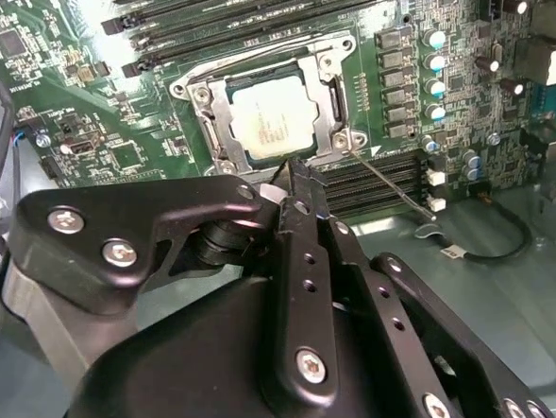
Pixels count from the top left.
measured distance the surface at (71, 197) to the thin windowed silvery cpu cover at (324, 101)	15.8 centimetres
measured depth of the thin windowed silvery cpu cover at (324, 101)	20.6 centimetres
the surface at (276, 307) camera range	7.4 centimetres
